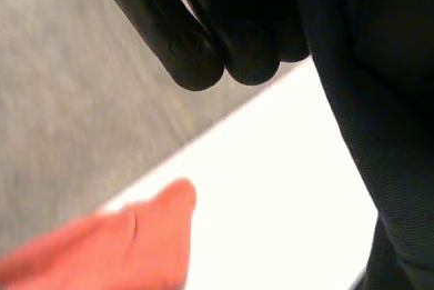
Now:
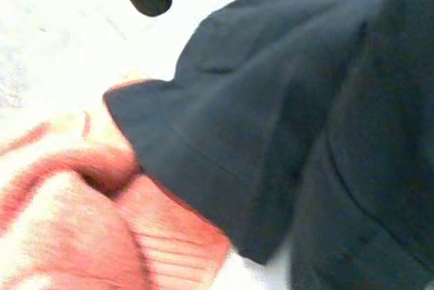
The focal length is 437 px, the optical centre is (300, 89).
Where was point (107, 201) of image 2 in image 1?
out of view
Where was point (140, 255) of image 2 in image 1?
out of view
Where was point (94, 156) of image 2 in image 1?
[145, 284]
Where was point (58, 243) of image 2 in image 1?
out of view
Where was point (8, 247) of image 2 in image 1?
out of view
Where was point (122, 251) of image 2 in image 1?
out of view
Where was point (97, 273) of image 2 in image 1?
out of view
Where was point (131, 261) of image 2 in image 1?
out of view
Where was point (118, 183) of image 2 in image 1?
out of view
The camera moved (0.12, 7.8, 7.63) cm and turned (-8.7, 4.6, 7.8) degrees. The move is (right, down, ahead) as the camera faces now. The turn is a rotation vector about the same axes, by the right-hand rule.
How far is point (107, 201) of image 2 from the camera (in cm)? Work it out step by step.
Match in image 1: out of view, so can't triangulate
Depth ≈ 26.5 cm
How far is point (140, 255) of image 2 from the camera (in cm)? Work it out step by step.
Match in image 1: out of view, so can't triangulate
Depth ≈ 25.6 cm
